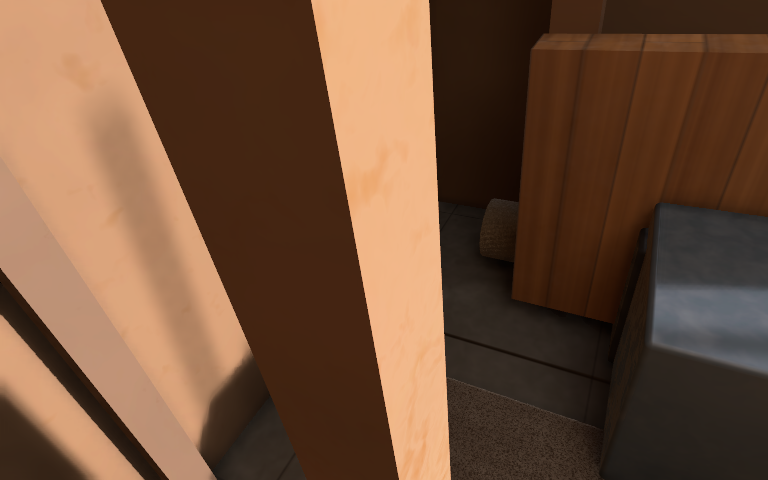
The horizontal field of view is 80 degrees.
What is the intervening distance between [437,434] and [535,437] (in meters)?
0.719

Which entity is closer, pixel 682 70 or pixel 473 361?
pixel 682 70

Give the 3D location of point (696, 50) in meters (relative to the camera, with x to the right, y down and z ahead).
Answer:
(0.555, -0.336, 0.813)

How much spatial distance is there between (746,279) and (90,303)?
105.8cm

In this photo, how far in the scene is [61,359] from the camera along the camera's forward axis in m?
0.715

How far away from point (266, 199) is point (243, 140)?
31mm

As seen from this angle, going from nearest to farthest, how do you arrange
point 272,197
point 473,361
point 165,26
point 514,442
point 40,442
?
1. point 165,26
2. point 272,197
3. point 40,442
4. point 514,442
5. point 473,361

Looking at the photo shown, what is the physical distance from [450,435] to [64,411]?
2.498 ft

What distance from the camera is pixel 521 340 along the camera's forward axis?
1291 millimetres

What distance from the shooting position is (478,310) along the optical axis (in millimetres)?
1400

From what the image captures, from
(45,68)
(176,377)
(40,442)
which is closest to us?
(45,68)

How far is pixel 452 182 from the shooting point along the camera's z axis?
1.831m

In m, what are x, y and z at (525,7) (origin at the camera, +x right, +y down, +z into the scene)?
(0.418, -0.687, 1.354)

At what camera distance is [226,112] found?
202 mm

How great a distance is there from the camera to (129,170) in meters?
0.754

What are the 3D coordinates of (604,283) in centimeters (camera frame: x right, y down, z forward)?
(56.2, 11.1, 116.7)

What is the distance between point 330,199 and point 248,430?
1124mm

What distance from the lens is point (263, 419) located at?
1179mm

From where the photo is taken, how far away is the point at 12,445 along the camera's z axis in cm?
67.5

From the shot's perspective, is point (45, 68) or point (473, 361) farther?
point (473, 361)

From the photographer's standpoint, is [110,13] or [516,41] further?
[516,41]

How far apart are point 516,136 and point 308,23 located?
154.7 centimetres

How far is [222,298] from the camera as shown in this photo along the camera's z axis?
3.292 ft
